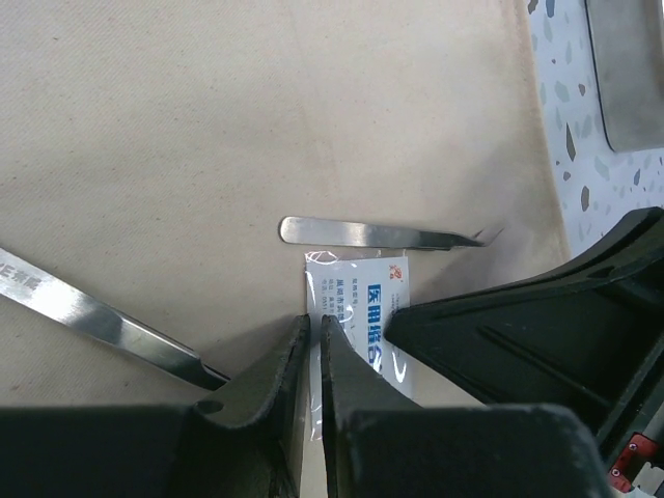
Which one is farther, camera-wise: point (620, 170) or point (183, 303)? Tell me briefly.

point (620, 170)

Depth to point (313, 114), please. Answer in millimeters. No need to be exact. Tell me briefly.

About 147 mm from the camera.

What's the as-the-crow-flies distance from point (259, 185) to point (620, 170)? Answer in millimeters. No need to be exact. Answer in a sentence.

It's about 335 mm.

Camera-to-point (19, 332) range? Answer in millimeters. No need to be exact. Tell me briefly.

Maybe 98 mm.

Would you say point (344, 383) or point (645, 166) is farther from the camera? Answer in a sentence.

Point (645, 166), it's more distant.

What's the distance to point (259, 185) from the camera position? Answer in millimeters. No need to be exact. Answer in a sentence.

It's about 135 mm away.

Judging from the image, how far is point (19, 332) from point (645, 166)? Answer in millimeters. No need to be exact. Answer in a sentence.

That's roughly 468 mm.

